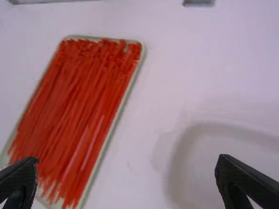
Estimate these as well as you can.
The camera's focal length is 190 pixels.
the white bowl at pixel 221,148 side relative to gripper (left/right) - Right
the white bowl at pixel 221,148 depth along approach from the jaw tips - 14 cm
